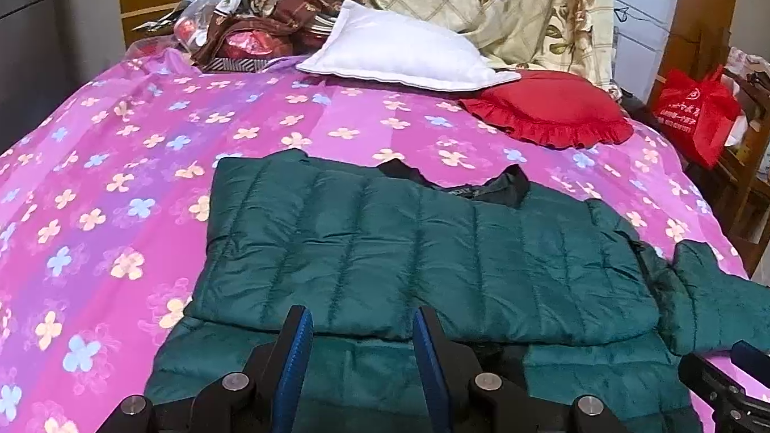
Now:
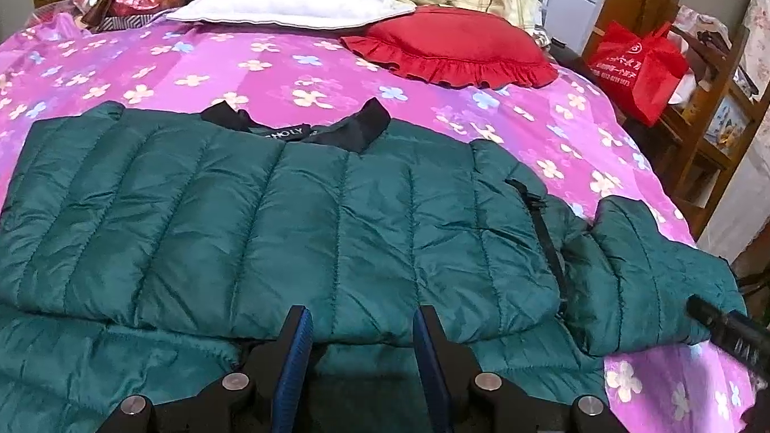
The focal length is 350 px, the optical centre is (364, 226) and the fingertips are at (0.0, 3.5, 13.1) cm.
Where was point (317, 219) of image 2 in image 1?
[511, 260]
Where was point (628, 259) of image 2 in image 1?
[699, 286]
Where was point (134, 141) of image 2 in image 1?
[349, 190]
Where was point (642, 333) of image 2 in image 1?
[709, 339]
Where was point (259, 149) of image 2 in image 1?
[457, 205]
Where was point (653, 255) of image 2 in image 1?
[715, 284]
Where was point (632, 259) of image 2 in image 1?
[702, 286]
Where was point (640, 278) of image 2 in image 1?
[707, 299]
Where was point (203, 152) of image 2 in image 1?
[419, 206]
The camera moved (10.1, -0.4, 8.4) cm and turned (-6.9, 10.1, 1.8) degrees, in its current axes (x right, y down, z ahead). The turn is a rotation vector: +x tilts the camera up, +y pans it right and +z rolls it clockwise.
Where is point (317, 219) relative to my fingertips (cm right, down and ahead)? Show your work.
Same point in image 1: (511, 260)
Lens distortion: too large to triangulate
Depth by eye ≈ 19.9 cm
Right of the camera = (x - centre x) * depth / focal length = (317 - 364) * 19.9 / 350 = -2.7 cm
Down from the camera = (y - centre y) * depth / focal length = (219 - 226) * 19.9 / 350 = -0.4 cm
From the fingertips = (right, down, depth) - fingertips = (-2.7, -0.4, 19.9) - (0.0, 3.5, 13.1) = (-2.7, -3.9, 6.8) cm
Between the fingers? no
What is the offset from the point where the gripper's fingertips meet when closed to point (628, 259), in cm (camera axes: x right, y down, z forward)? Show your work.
Same point in image 1: (699, 286)
Lens distortion: too large to triangulate
Depth by eye ≈ 20.9 cm
Right of the camera ≈ 20.1 cm
Down from the camera ≈ 2.5 cm
From the fingertips = (right, down, depth) - fingertips = (20.1, 2.5, 20.9) - (0.0, 3.5, 13.1) = (20.1, -1.0, 7.8) cm
Between the fingers? no
